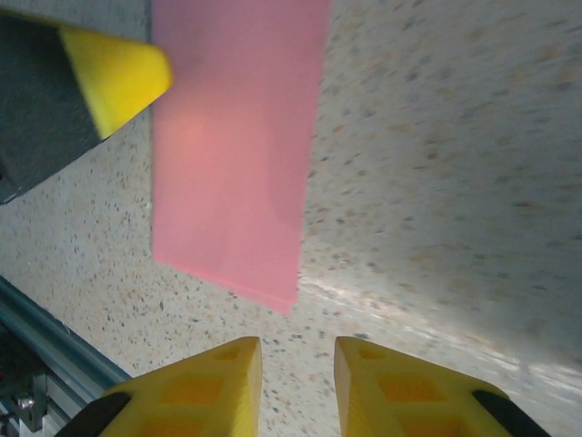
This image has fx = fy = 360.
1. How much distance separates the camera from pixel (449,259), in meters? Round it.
0.12 m, roughly.
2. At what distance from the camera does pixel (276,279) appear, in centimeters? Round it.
16 cm from the camera.
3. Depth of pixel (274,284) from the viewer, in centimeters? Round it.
Roughly 16 cm from the viewpoint.
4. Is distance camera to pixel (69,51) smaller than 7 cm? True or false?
false
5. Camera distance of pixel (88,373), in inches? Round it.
Roughly 11 in from the viewpoint.
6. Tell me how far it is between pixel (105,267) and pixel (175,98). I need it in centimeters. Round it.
That's roughly 13 cm.
